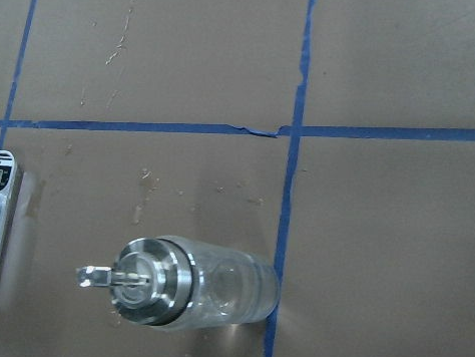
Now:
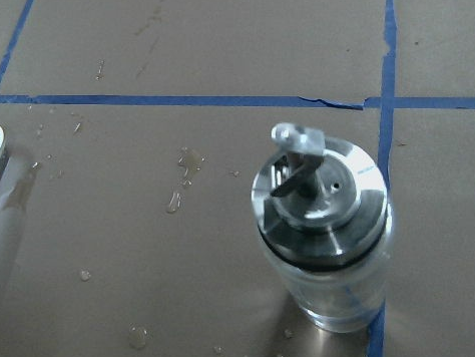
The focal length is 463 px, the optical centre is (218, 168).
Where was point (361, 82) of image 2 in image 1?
[277, 112]
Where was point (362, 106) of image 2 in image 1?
[276, 135]
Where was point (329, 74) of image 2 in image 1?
[253, 104]
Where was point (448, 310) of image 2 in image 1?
[321, 308]
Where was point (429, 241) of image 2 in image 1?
[314, 253]
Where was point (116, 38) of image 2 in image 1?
[93, 67]
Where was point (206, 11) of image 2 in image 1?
[161, 40]
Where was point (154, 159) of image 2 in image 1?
[123, 179]
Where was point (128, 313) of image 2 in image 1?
[108, 300]
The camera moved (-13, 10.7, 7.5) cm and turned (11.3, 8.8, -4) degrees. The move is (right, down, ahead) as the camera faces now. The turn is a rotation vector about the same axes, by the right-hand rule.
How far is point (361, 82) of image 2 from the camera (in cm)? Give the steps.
Match in image 1: (277, 112)
Lens distortion: small
Without the rotation = (277, 112) rotated by (-11.3, -8.8, 4) degrees = (206, 206)
Parallax in x = 206 − 361 = -155 px
Pixels from centre = 206 − 218 = -12 px
Depth = (focal length × move right − pixels from centre × move ahead) ÷ parallax = (463 × (-13) − (-12) × 7.5) ÷ (-155) = (-6019 − (-90)) ÷ (-155) = -5929 ÷ (-155) = 38.3 cm
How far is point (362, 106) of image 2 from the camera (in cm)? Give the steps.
Match in image 1: (276, 135)
Lens distortion: small
Without the rotation = (276, 135) rotated by (-11.3, -8.8, 4) degrees = (203, 228)
Parallax in x = 203 − 362 = -159 px
Pixels from centre = 203 − 218 = -15 px
Depth = (focal length × move right − pixels from centre × move ahead) ÷ parallax = (463 × (-13) − (-15) × 7.5) ÷ (-159) = (-6019 − (-112.5)) ÷ (-159) = -5906.5 ÷ (-159) = 37.1 cm
